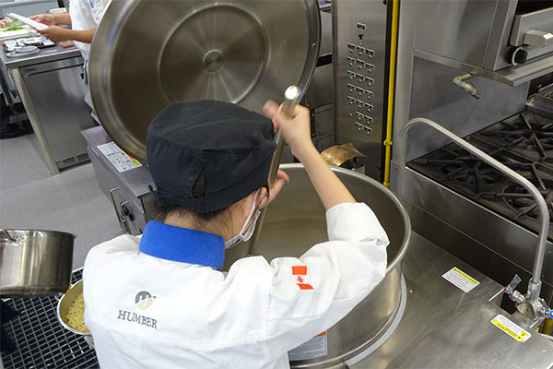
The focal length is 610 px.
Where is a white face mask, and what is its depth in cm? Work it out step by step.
Position in the image: (250, 229)
Opposite edges: (229, 248), (260, 189)
Span in pixels = sqrt((260 - 229)^2 + (248 - 189)^2) = 67 px
Actual span: about 12.2 cm
Distance from the camera = focal length * actual span / span in pixels = 610 * 12.2 / 67 = 111.1 cm
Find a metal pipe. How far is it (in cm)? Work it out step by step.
Position in the image: (513, 177)
Opposite edges: (425, 118), (545, 253)
Span in pixels = sqrt((545 - 425)^2 + (253 - 118)^2) = 181 px
Actual span: about 36.6 cm
Distance from the camera = focal length * actual span / span in pixels = 610 * 36.6 / 181 = 123.3 cm
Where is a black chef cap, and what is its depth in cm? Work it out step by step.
Position in the image: (208, 154)
Opposite edges: (148, 163), (275, 144)
Span in pixels = sqrt((275 - 148)^2 + (163 - 144)^2) = 128 px
Actual span: about 20.6 cm
Distance from the camera = focal length * actual span / span in pixels = 610 * 20.6 / 128 = 98.2 cm
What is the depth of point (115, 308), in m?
1.016
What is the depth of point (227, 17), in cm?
137.0
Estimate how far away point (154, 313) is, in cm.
99.5
